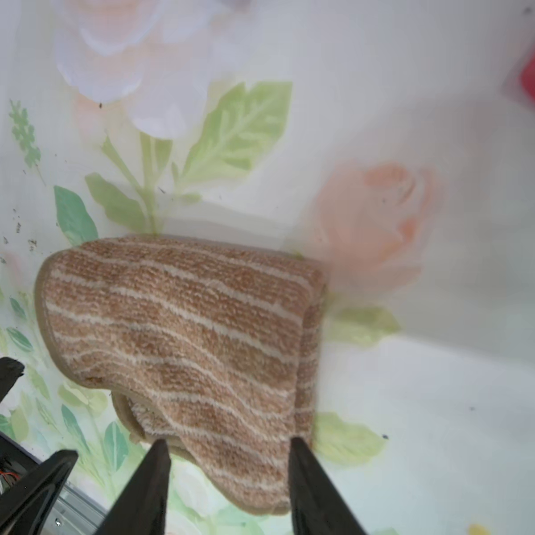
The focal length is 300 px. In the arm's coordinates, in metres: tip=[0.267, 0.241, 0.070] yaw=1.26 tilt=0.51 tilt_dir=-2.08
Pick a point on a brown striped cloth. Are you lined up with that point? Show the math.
Brown striped cloth: at (183, 324)
Where the gripper would land: (253, 408)
Offset right in the picture ~ -0.030 m
Offset up in the picture ~ 0.024 m
Picture right, in the arm's axes = (cos(yaw), sin(yaw)) = (cos(1.26), sin(1.26)) = (0.306, 0.952)
Picture up, in the arm's axes = (-sin(yaw), cos(yaw)) = (-0.952, 0.306)
Move = offset right * picture right + offset up * picture up = -0.030 * (0.306, 0.952) + 0.024 * (-0.952, 0.306) = (-0.032, -0.021) m
Target = tip + move = (0.267, 0.241) + (-0.032, -0.021) = (0.235, 0.220) m
Distance to move = sqrt((-0.032)**2 + (-0.021)**2) = 0.038 m
Lined up (within 0.02 m)? 0.038 >= 0.02, so no
